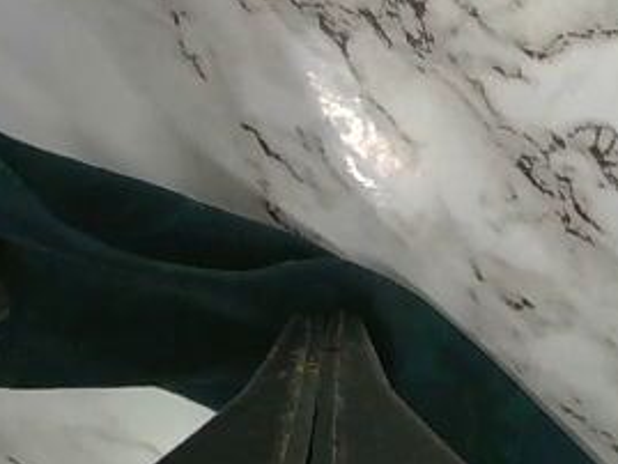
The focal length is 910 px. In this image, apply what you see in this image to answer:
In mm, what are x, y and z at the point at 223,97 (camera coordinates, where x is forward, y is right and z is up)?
(153, -14, 23)

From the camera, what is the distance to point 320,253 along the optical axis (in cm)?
15.3

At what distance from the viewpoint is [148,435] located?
0.177 metres

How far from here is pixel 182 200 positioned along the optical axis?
5.84 inches

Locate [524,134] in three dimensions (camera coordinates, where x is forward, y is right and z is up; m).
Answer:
(0.140, 0.034, 0.015)

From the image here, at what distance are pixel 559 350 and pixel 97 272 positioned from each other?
75 mm

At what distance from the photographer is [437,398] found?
15.3 cm

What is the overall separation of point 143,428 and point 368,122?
7.6 cm

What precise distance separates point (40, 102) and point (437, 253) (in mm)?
76

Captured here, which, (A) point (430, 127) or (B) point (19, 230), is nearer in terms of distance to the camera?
(B) point (19, 230)

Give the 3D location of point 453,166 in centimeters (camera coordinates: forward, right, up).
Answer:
(14.4, 2.3, 1.1)

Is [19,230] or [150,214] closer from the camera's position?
[19,230]

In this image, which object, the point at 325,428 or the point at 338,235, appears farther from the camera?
the point at 338,235

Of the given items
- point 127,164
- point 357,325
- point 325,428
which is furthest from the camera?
point 127,164

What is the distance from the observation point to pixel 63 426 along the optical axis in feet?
0.598

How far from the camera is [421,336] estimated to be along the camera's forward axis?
0.150 metres

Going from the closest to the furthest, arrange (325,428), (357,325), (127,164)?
(325,428) < (357,325) < (127,164)

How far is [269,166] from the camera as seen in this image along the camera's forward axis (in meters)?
0.154

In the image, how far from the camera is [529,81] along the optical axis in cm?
13.7

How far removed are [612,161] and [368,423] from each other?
6.5cm

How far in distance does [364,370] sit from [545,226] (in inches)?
1.79

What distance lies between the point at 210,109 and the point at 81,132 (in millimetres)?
25

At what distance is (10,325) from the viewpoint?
12.3 centimetres
